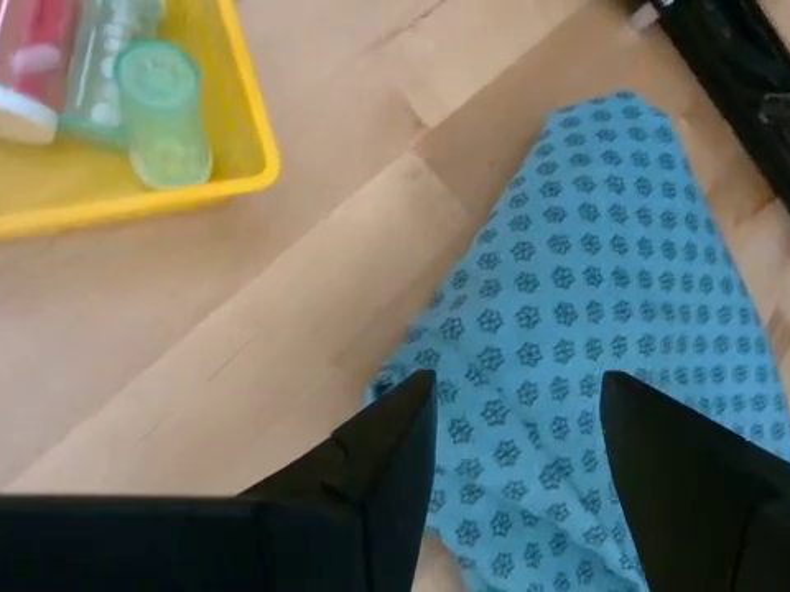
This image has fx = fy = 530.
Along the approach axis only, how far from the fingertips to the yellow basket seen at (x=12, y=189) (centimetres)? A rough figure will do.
approximately 10 cm

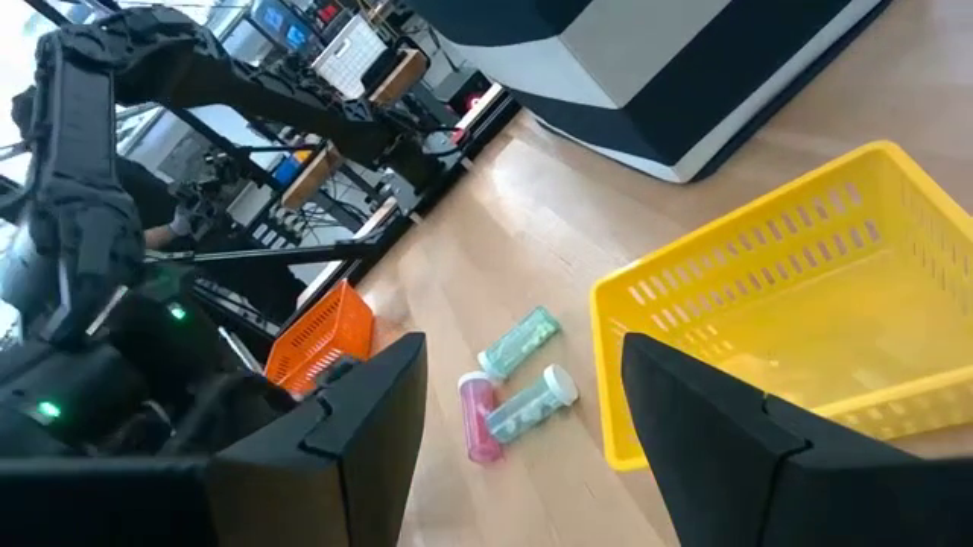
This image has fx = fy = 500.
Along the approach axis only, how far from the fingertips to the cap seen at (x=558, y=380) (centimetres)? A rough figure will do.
approximately 17 cm

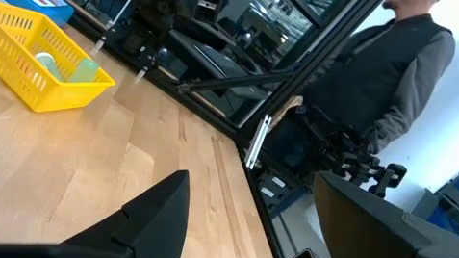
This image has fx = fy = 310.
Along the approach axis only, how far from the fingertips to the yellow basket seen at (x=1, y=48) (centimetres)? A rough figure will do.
approximately 29 cm

